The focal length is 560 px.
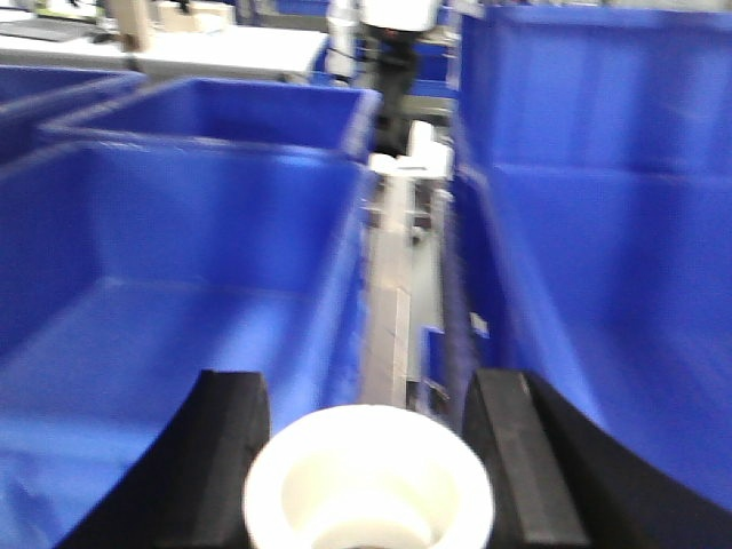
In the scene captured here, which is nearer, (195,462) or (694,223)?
(195,462)

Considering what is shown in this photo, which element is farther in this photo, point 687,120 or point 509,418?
point 687,120

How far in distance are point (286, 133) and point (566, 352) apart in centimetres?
83.6

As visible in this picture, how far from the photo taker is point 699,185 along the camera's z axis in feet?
1.837

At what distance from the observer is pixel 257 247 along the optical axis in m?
0.630

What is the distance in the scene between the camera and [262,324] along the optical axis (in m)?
0.588

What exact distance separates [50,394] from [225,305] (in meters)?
0.186

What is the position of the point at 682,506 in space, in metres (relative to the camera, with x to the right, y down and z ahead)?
(0.038, 0.030, 0.068)

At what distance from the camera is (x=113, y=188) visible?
613mm

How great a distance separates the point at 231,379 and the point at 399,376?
1.550 ft

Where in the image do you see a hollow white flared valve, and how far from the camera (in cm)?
(368, 487), 9.3 cm

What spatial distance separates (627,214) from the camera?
573 millimetres

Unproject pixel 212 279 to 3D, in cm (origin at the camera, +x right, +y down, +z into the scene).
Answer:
(-17.7, 2.7, 65.0)

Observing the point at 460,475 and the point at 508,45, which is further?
the point at 508,45

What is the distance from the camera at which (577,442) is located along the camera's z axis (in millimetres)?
82

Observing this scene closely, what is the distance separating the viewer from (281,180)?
1.957 feet

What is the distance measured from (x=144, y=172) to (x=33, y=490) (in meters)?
0.403

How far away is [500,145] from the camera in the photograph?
0.592 meters
